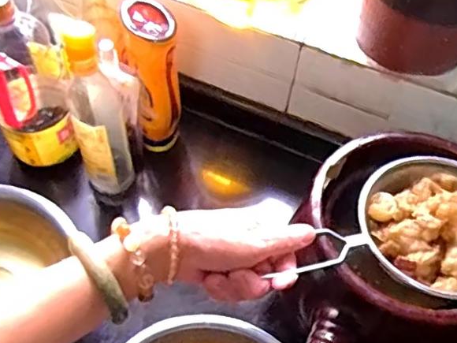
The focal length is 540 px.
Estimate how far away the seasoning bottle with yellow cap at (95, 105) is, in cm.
62.5
